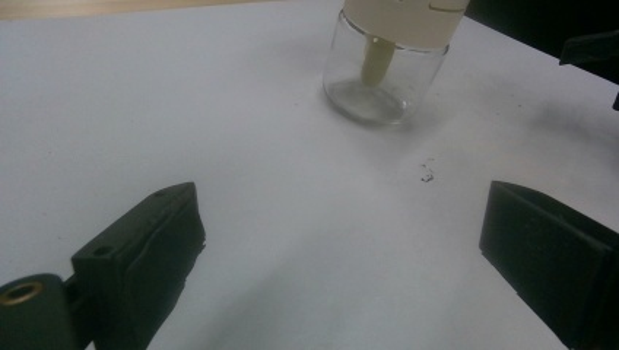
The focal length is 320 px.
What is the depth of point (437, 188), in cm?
22.3
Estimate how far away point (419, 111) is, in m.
0.293
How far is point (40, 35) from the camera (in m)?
0.253
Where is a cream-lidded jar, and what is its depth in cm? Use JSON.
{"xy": [391, 37], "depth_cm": 20.1}
